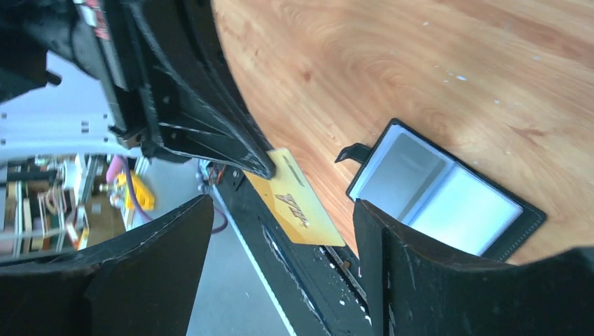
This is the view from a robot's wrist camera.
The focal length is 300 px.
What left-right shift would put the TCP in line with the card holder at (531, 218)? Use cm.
For the fingers to line up with the card holder at (531, 218), the hand should shift 18.8 centimetres right.
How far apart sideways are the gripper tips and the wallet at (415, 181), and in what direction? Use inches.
The lateral move that lines the hand up with the wallet at (415, 181) is 4.8 inches right.
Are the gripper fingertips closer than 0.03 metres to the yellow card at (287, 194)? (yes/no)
No
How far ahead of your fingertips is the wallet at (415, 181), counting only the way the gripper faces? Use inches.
Only counting the approach direction, the wallet at (415, 181) is forward of the fingertip plane by 3.6 inches.
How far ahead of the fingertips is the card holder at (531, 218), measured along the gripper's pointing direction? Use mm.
The gripper's remaining advance to be level with the card holder at (531, 218) is 34 millimetres.
